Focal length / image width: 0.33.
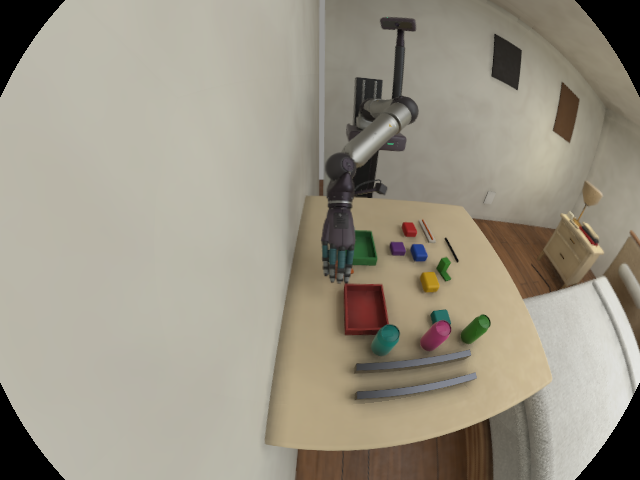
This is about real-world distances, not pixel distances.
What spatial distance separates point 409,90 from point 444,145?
64.7 centimetres

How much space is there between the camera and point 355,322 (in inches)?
18.42

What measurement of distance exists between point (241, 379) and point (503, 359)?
24.08 inches

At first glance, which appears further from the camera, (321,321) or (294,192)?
(294,192)

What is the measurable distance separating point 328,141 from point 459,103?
1.34 meters

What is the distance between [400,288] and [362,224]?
29.7 cm

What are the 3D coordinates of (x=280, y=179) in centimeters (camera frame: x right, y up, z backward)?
(-8.3, 12.8, -42.8)

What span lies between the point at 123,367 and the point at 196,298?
0.283ft

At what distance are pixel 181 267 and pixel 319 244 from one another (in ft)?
1.84

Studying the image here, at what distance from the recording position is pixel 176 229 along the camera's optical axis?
0.12 meters

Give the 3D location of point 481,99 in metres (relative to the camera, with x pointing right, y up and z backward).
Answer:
(1.558, 1.355, -1.284)

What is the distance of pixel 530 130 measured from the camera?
1.31m

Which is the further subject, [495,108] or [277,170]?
[495,108]

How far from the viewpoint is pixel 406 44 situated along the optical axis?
1105 mm

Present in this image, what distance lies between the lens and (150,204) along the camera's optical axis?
9.4cm

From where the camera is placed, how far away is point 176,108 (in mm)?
99

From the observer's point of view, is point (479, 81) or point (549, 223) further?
point (549, 223)

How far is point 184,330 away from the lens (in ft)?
0.41

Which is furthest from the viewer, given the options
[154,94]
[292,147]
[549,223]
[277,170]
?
[549,223]

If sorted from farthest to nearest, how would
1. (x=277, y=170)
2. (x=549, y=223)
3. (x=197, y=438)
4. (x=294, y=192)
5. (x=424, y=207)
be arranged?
(x=549, y=223)
(x=424, y=207)
(x=294, y=192)
(x=277, y=170)
(x=197, y=438)

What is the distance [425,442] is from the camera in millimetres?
648

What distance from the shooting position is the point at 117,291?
0.07 m

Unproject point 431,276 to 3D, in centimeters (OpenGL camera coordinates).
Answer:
(31.6, -10.3, -53.5)
